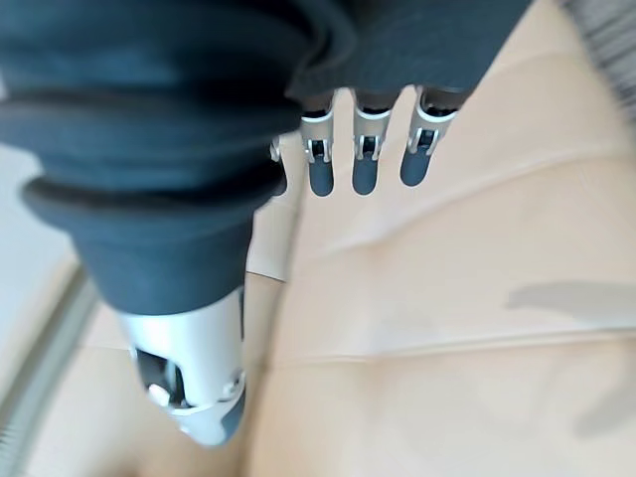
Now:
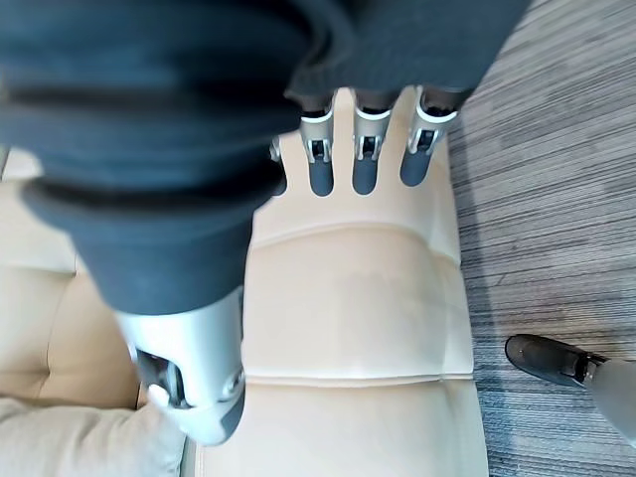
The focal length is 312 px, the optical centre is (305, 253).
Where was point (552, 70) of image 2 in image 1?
out of view
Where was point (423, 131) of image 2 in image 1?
on the gripper
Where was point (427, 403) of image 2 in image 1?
out of view
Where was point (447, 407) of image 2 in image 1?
out of view
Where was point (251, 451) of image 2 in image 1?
out of view
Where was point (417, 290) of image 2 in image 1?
out of view
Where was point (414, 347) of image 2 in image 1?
out of view
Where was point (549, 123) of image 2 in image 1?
out of view
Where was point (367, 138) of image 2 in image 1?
on the gripper
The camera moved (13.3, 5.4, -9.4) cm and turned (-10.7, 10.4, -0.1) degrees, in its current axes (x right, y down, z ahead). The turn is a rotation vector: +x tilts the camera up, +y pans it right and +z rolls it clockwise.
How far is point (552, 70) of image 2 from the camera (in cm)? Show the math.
Match in image 1: out of view, so can't triangulate
Depth ≈ 63.2 cm
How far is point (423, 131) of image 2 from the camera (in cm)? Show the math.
Match in image 1: it moves with the camera, so can't triangulate
Depth ≈ 13.7 cm
